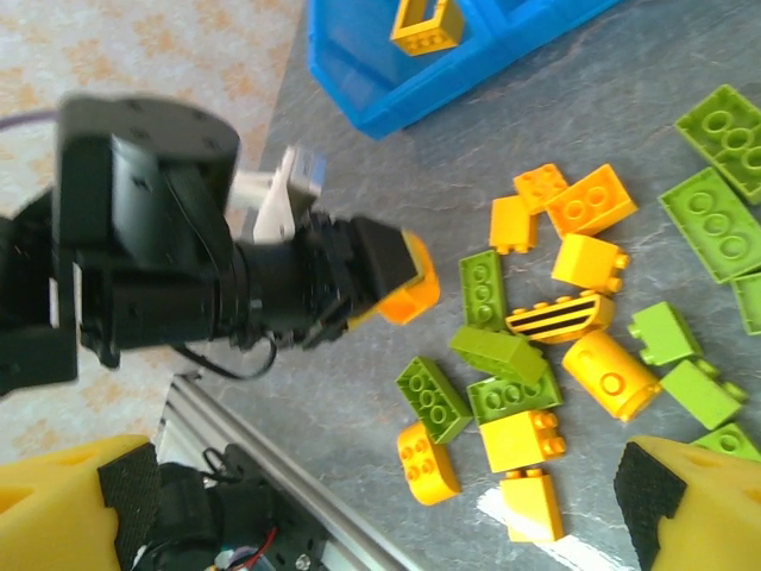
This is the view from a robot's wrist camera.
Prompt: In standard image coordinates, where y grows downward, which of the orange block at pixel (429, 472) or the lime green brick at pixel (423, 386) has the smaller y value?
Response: the lime green brick

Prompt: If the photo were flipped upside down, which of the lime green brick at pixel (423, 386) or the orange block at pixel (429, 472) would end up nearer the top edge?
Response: the orange block

